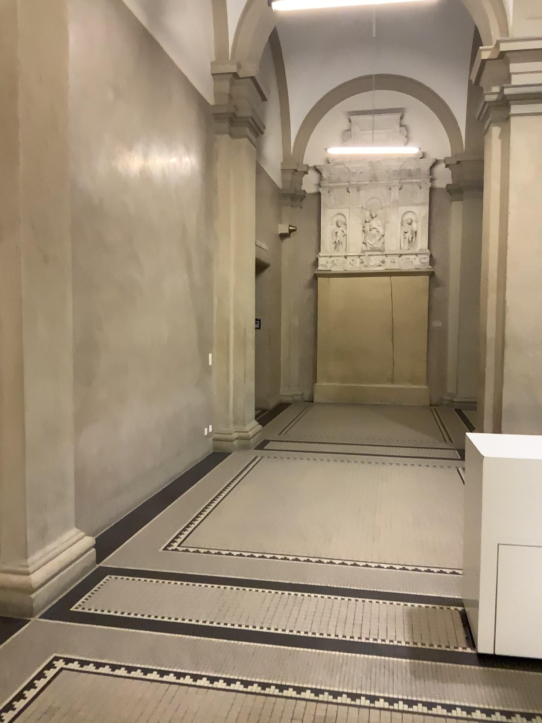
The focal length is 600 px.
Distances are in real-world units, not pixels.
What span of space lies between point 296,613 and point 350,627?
0.32 meters

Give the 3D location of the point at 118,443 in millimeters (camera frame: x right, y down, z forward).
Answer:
(-1223, 726, 4875)

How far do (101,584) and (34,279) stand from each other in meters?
1.88

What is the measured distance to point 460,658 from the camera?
292 centimetres

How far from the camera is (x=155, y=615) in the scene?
332cm

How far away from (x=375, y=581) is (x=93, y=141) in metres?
3.66

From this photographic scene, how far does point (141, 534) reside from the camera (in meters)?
4.59

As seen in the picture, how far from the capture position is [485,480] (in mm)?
2877

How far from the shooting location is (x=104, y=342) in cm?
456

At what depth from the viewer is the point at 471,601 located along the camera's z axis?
348cm

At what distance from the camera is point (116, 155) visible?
4.81 meters

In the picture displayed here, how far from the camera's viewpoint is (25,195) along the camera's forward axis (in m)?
3.34

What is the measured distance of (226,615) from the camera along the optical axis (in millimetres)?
3338

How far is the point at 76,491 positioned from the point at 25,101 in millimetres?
2526

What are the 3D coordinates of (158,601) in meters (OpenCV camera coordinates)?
(-0.65, 1.44, 3.50)

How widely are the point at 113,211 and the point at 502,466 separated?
11.2 feet

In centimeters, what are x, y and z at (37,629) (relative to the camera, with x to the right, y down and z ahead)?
(-122, 144, 315)

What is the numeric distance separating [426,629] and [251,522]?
189cm
